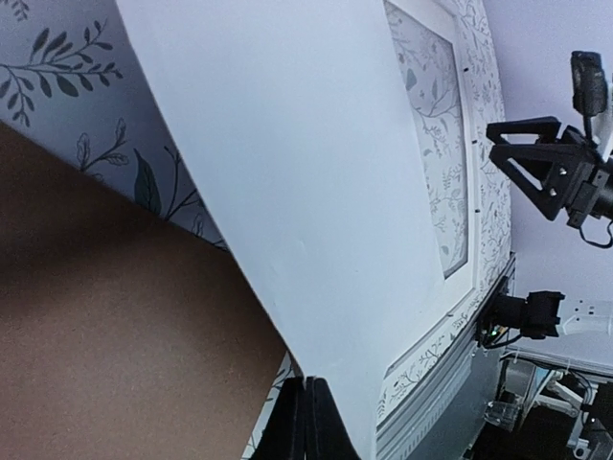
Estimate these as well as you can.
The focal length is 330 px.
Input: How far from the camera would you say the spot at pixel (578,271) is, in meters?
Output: ~0.580 meters
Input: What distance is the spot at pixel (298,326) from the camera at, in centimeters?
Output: ~21.5 centimeters
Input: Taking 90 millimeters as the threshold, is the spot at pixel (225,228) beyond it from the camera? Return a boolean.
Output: True
